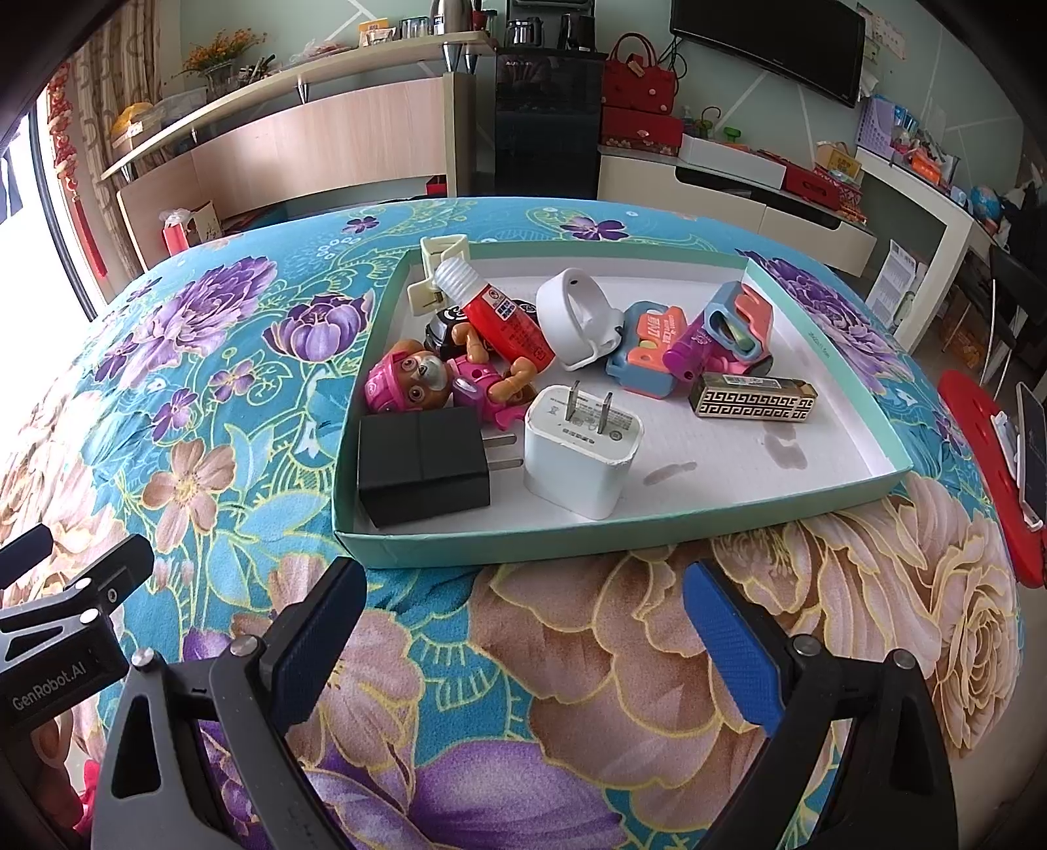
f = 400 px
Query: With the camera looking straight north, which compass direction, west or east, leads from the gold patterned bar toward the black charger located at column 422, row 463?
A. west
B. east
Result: A
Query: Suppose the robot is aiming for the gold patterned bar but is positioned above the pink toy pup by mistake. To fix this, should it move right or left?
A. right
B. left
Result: A
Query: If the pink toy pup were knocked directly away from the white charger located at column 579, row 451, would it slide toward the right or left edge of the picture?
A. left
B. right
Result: A
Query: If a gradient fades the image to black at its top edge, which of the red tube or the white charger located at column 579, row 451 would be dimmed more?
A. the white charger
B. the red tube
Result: B
